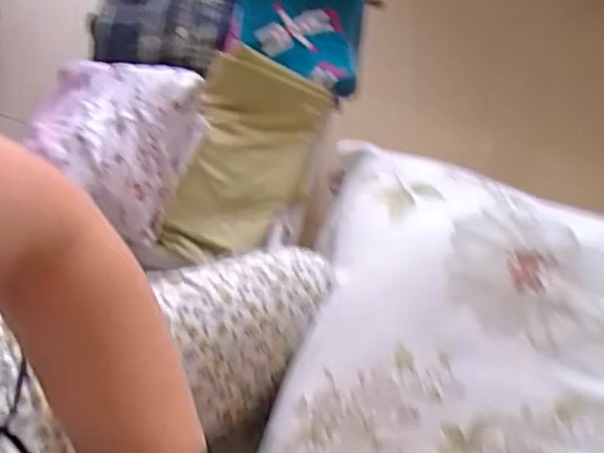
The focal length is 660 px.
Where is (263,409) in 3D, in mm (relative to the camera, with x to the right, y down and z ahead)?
(-36, 154, 591)

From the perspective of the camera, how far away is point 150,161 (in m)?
0.772

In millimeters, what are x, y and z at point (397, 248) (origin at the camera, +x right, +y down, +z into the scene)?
(81, 16, 603)

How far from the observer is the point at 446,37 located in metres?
1.768

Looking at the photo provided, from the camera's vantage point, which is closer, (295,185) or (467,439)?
(467,439)

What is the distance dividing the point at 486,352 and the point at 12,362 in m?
0.369

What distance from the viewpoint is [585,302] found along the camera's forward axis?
1.970ft

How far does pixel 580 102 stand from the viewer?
67.22 inches

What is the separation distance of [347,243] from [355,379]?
12.9cm

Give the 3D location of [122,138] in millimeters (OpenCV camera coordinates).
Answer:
(-224, -110, 795)

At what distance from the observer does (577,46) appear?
1.667 meters

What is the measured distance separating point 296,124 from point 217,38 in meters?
0.163

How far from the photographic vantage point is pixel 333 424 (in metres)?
0.538

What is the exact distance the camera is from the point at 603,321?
23.34 inches

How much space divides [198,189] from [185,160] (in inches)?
1.60

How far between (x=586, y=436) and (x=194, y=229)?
453mm

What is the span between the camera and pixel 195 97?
827 millimetres

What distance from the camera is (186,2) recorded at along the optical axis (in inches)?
35.16

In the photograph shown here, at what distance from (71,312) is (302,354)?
0.268 meters
